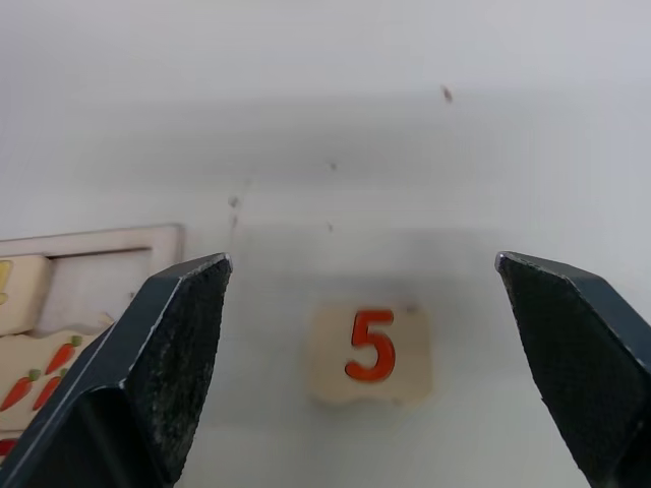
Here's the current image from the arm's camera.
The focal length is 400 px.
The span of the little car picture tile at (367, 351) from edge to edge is 4 centimetres.
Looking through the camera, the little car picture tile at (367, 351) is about 12 centimetres away.
